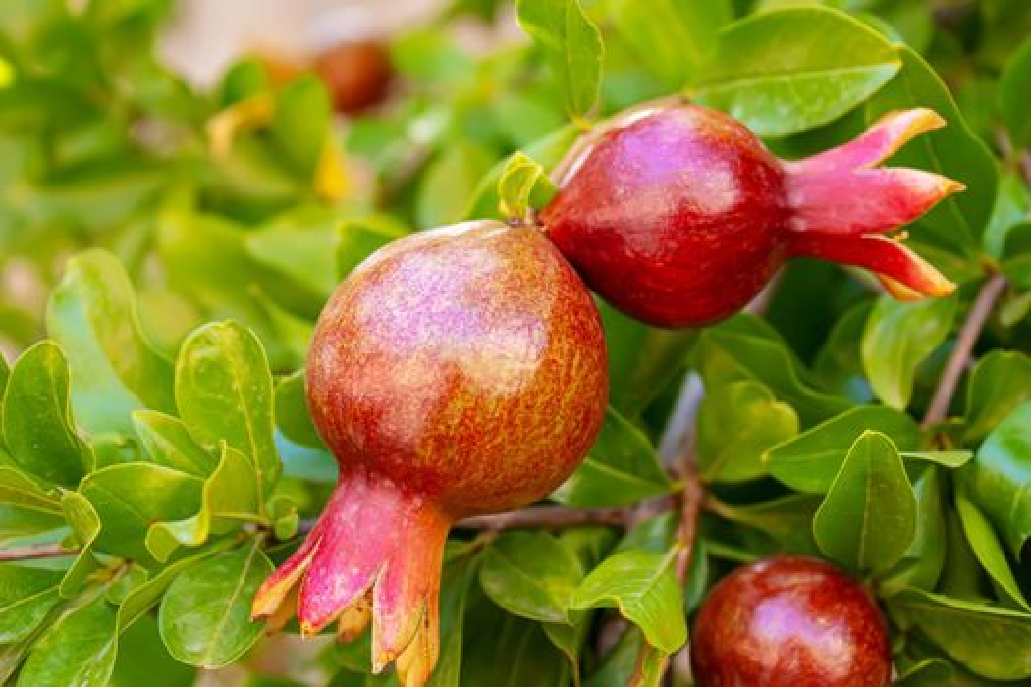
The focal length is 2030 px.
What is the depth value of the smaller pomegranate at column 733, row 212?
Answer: 14.1 inches
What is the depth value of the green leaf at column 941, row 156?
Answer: 15.9 inches
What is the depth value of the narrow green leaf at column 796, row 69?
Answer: 16.0 inches
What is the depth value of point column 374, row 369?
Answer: 13.2 inches
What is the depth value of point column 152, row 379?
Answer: 16.0 inches
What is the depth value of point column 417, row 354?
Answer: 13.1 inches
